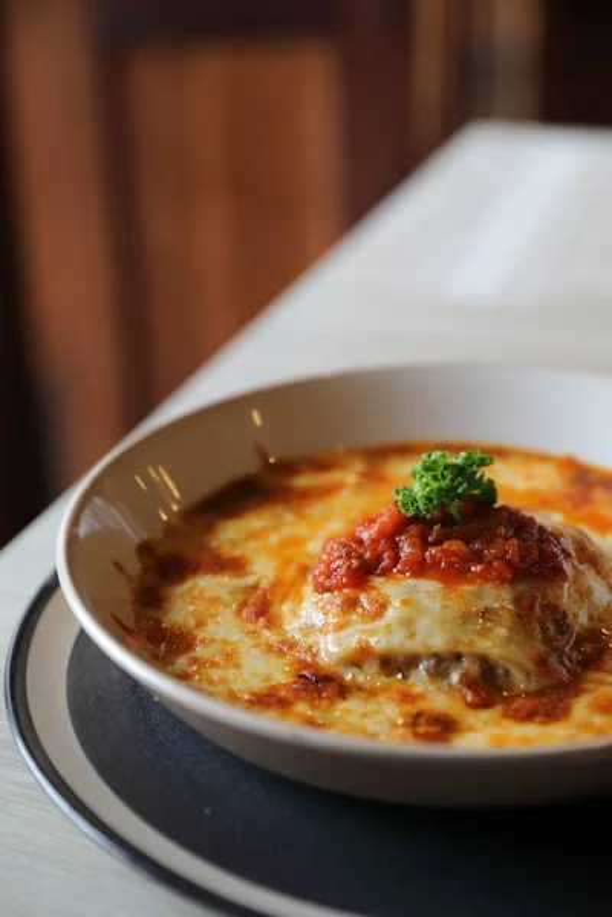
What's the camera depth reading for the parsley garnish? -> 467 mm.
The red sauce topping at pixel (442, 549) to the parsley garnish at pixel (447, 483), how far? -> 19 mm.
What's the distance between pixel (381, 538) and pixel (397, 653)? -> 38 mm.
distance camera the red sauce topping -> 459 mm.
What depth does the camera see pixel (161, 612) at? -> 468 mm.
